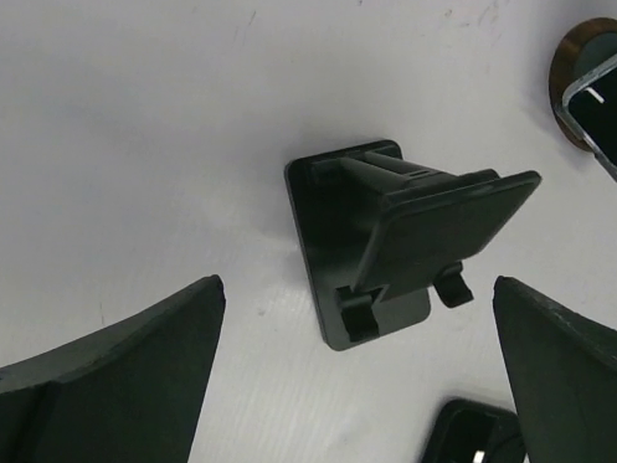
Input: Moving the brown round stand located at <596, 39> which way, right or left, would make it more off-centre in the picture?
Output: right
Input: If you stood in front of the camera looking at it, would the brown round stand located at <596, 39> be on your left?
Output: yes
